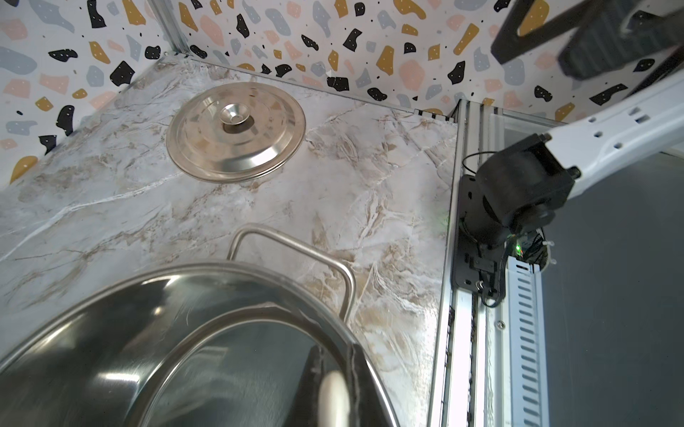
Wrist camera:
The segment joining the spot at column 410, row 119 and the cream spoon @ column 332, row 396 has a length of 51.7 cm.
The segment joining the spot at column 547, row 237 and the spot at column 575, row 169 has a length of 18.8 cm.
The segment joining the spot at column 286, row 61 and the spot at column 490, row 171 has a length of 52.5 cm.
The segment joining the spot at column 232, row 226 and the spot at column 417, row 398 has a length of 33.0 cm.
